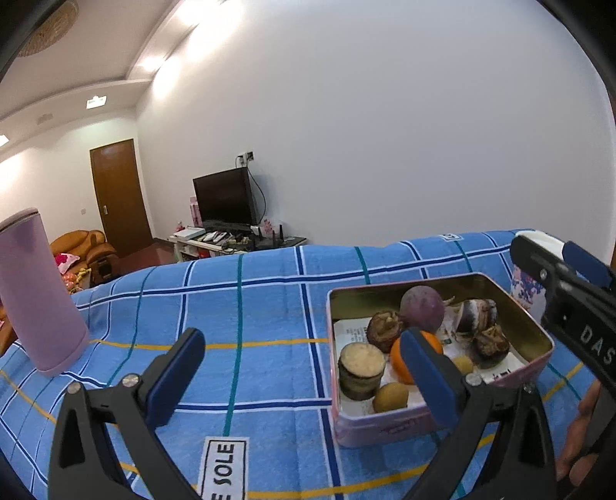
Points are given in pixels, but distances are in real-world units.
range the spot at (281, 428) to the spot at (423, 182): 1.200 metres.
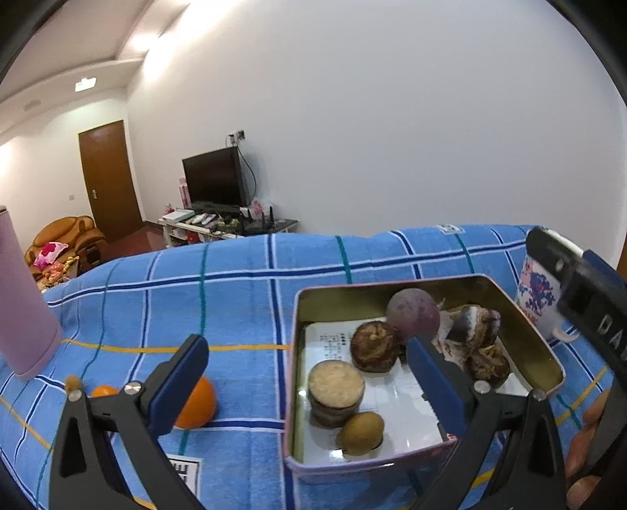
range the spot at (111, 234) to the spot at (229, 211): 3.089 metres.
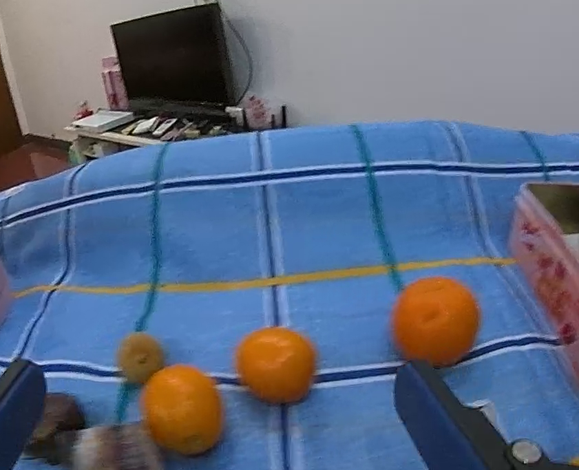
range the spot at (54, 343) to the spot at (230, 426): 0.124 metres.
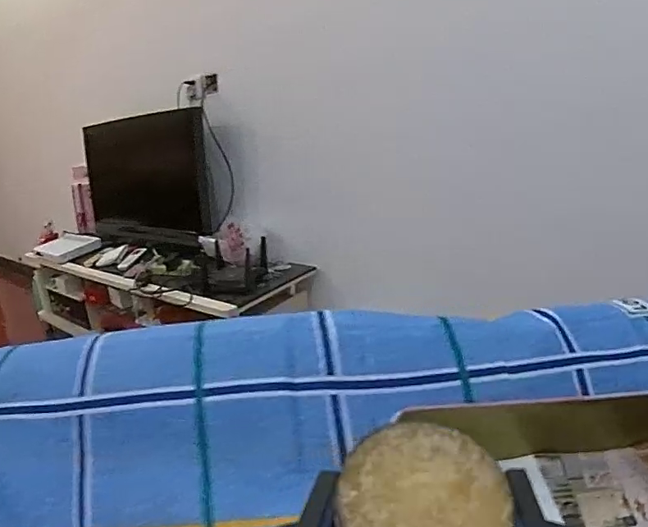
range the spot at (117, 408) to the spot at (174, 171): 1.540 metres.
